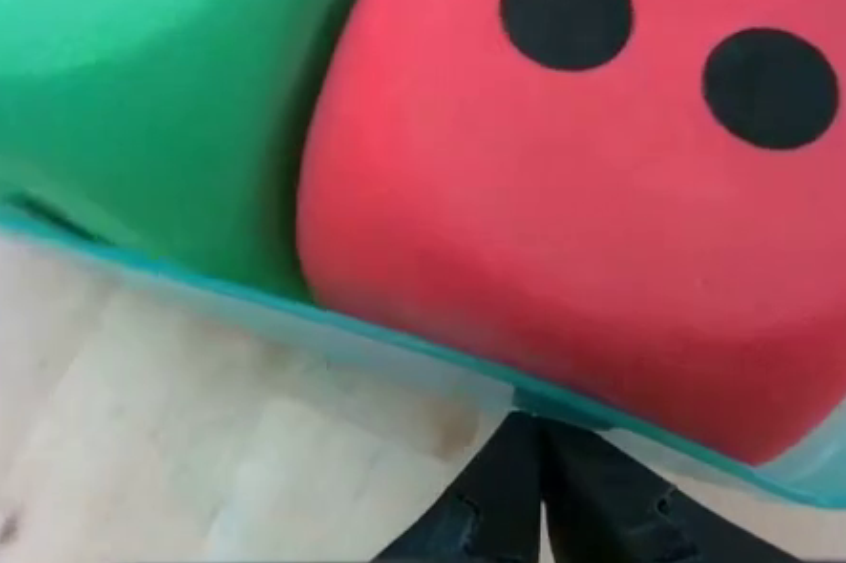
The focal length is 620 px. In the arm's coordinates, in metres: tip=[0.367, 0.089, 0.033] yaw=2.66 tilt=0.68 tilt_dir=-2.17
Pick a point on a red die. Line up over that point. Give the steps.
Red die: pixel (633, 224)
Going straight down, the gripper lands at: (541, 430)
Gap right in the picture ≈ 0.005 m
Gap up in the picture ≈ 0.018 m
Picture right, in the arm's axes = (cos(yaw), sin(yaw)) = (cos(2.66), sin(2.66)) = (-0.886, 0.463)
Picture up, in the arm's axes = (-sin(yaw), cos(yaw)) = (-0.463, -0.886)
Move = gap right × picture right + gap up × picture up = 0.005 × (-0.886, 0.463) + 0.018 × (-0.463, -0.886) = (-0.013, -0.014) m
Target = tip + move = (0.367, 0.089) + (-0.013, -0.014) = (0.354, 0.075) m
Distance to move = √((-0.013)² + (-0.014)²) = 0.019 m
Lined up to begin with (within 0.02 m)? 0.019 < 0.02, so yes
